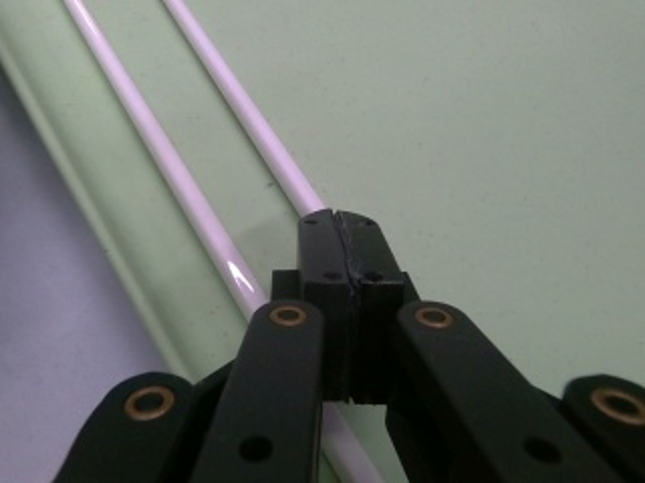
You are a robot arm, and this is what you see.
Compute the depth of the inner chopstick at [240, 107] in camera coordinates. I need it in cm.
~13.0 centimeters
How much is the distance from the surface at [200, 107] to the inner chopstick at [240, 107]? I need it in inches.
~0.5 inches
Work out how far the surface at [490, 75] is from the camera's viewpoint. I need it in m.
~0.164 meters
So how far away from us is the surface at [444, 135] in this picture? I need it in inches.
~5.8 inches
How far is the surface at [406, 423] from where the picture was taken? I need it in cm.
~7.2 centimeters
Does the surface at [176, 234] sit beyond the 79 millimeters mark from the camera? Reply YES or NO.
YES
